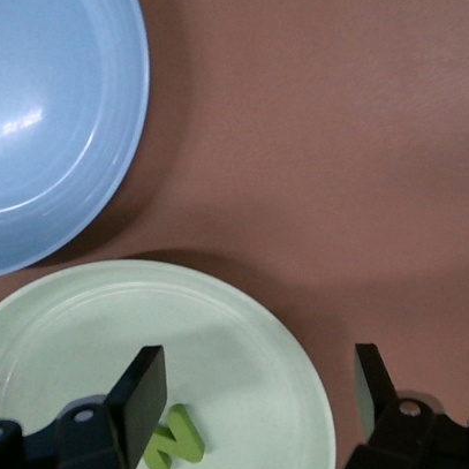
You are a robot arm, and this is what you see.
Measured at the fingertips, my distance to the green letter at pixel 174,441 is 10.9 centimeters.
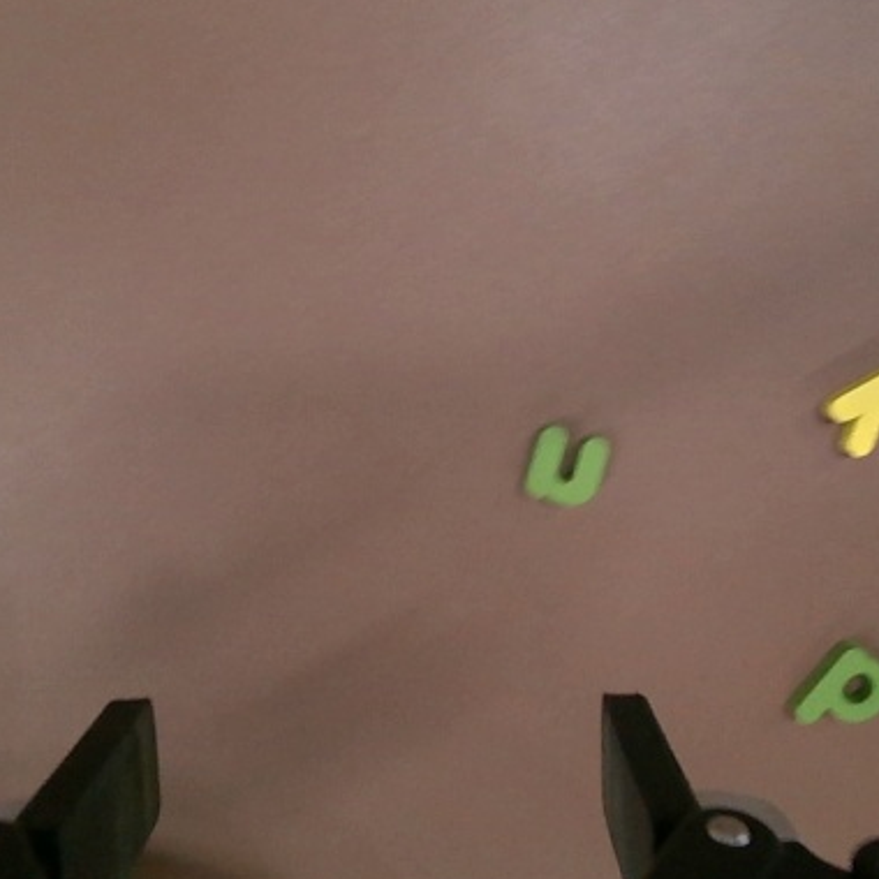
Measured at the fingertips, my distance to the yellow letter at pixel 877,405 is 20.9 centimeters.
